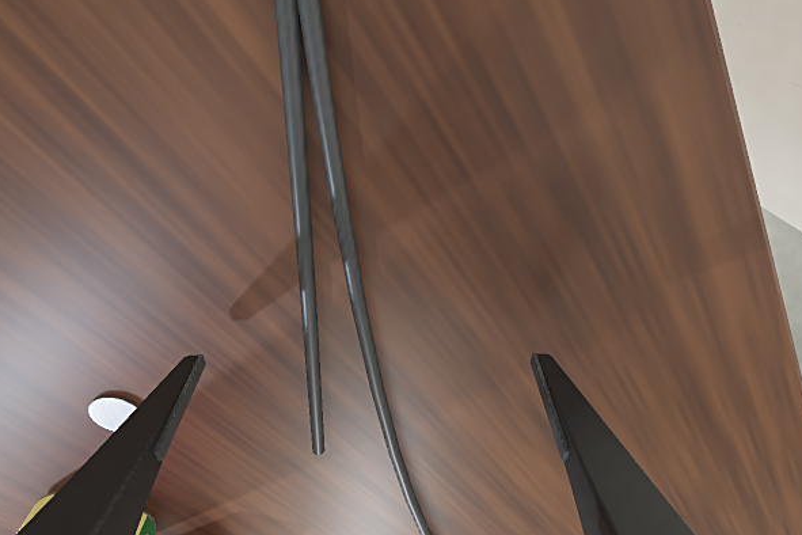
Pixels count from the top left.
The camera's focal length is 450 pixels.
Report the distance the coin lies ahead of the fingertips along the gripper's heading. Give it in inches.

0.2

What is the fingertip distance to the spot at column 162, row 250, in inches?

2.7

to reach the coin do the jaws go right?

No.

